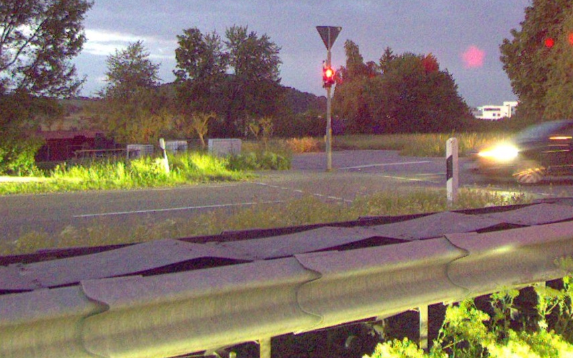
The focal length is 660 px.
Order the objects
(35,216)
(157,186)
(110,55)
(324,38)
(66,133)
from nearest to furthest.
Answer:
(35,216) → (157,186) → (324,38) → (66,133) → (110,55)

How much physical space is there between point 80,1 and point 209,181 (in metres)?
5.91

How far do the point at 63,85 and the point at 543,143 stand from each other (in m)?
12.5

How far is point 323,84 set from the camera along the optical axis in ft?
67.2

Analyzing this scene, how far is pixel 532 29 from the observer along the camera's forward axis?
40401mm

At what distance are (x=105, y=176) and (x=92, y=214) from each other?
7.04 m

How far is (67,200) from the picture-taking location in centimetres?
1230

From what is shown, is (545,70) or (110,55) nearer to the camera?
(545,70)

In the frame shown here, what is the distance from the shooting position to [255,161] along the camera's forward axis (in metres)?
20.1

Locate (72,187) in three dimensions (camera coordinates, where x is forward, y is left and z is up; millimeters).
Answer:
(14256, 4678, -180)

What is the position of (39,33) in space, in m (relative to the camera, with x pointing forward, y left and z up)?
(17.02, 6.65, 3.73)

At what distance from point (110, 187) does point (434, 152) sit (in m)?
20.8

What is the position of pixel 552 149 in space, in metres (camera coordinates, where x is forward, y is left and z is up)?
(15.65, -6.10, 0.70)

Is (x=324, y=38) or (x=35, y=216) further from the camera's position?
(x=324, y=38)

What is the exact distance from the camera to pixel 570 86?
35078 mm

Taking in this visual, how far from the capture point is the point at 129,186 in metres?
14.9

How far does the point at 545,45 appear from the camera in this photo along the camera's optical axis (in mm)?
39782

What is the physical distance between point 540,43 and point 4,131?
32772 mm

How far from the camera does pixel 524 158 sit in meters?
15.5

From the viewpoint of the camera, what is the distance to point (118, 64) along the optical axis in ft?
237

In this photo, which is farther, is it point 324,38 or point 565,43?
point 565,43

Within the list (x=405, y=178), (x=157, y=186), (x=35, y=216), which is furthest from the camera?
(x=405, y=178)

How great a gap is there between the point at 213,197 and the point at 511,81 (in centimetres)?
3234
